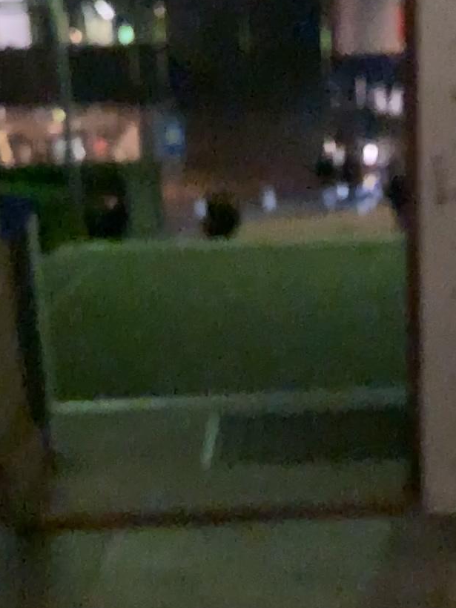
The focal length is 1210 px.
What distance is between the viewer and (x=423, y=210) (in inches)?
150

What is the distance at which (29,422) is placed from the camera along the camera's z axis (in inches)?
177

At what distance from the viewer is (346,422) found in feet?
15.9

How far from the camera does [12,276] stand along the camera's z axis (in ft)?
14.4

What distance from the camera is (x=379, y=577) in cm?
355

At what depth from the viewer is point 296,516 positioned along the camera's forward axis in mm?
4066

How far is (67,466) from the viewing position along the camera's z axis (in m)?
4.66
